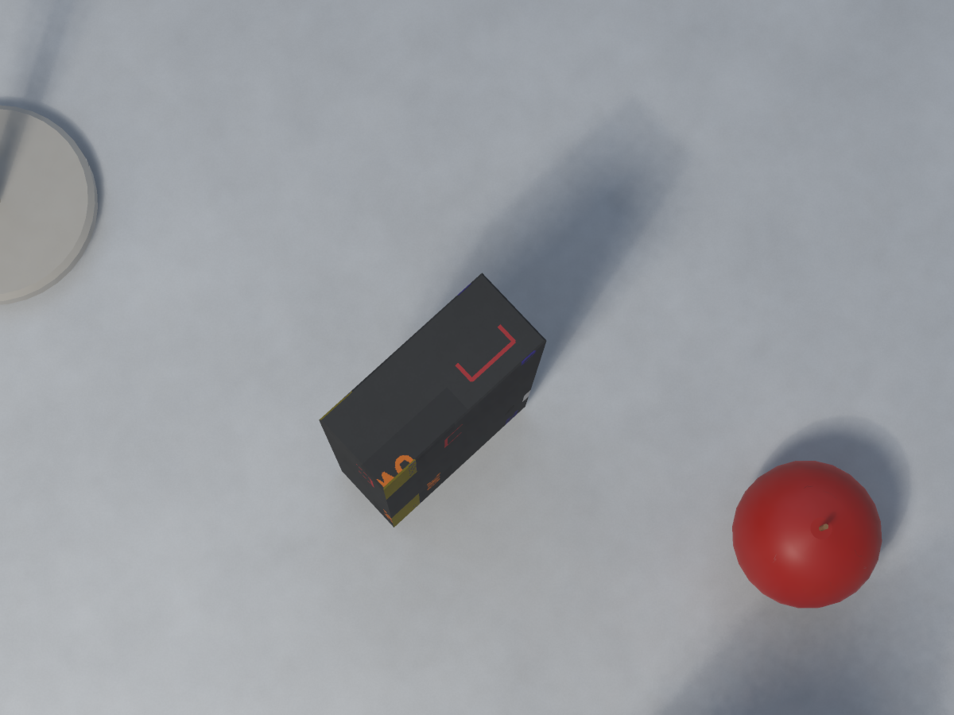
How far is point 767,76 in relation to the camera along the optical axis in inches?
37.38

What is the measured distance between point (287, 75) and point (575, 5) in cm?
16.1

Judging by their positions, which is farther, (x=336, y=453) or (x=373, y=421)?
(x=336, y=453)

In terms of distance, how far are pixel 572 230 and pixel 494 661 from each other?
0.751 ft

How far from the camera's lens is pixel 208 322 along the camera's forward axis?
3.012ft

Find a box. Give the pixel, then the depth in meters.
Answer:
(436, 400), 0.730 meters

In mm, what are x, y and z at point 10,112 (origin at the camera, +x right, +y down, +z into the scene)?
(-245, -129, 922)

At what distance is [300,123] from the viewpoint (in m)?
0.94

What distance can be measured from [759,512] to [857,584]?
0.06 metres

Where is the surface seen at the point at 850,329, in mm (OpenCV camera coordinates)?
(197, -15, 925)

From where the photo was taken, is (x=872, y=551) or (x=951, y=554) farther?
(x=951, y=554)

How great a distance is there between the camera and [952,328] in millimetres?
926

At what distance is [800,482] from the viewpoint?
84.9cm

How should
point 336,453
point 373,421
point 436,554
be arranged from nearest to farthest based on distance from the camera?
point 373,421 < point 336,453 < point 436,554

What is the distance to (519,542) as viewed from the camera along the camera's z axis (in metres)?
0.90

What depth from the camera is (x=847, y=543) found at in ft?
2.75

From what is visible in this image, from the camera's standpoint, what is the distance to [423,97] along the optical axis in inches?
37.12

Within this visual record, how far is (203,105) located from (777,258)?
31.7 centimetres
